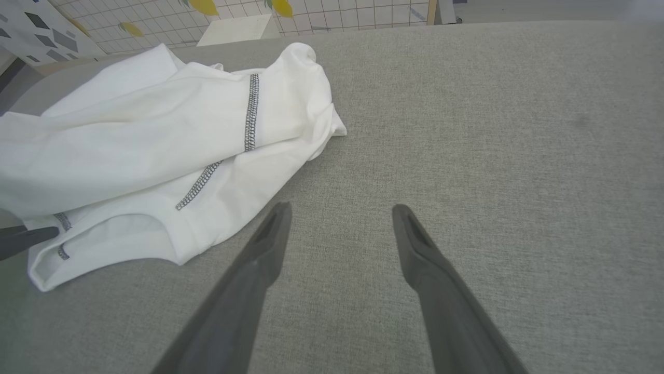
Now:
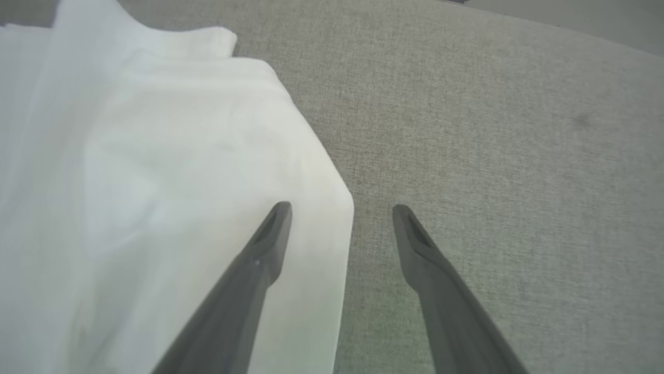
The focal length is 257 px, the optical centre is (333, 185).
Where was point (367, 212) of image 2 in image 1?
[432, 92]
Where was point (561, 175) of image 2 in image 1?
[547, 67]
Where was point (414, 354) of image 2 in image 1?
[472, 147]
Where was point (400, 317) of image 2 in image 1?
[460, 131]
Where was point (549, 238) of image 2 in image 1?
[547, 93]
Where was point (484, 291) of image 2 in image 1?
[510, 117]
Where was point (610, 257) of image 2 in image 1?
[597, 99]
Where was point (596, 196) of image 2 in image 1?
[576, 74]
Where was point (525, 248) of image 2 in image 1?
[532, 98]
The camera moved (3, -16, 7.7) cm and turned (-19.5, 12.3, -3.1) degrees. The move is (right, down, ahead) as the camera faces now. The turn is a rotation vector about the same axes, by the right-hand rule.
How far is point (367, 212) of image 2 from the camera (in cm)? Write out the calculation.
Same point in image 1: (432, 92)
Lens distortion: small
Corrected for the turn = (432, 92) rotated by (19.5, -12.3, 3.1) degrees = (393, -10)
Parallax in y = -10 - 212 = -222 px
Pixels from centre = -10 - 185 = -195 px
Depth = (focal length · move down - pixels from centre · move ahead) / parallax = (257 · (-16) - (-195) · 7.7) / (-222) = (-4112 - (-1501.5)) / (-222) = -2610.5 / (-222) = 11.8 cm
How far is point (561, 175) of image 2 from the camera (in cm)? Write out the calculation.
Same point in image 1: (547, 67)
Lens distortion: small
Corrected for the turn = (547, 67) rotated by (19.5, -12.3, 3.1) degrees = (509, -19)
Parallax in y = -19 - 175 = -194 px
Pixels from centre = -19 - 185 = -204 px
Depth = (focal length · move down - pixels from centre · move ahead) / parallax = (257 · (-16) - (-204) · 7.7) / (-194) = (-4112 - (-1570.8)) / (-194) = -2541.2 / (-194) = 13.1 cm
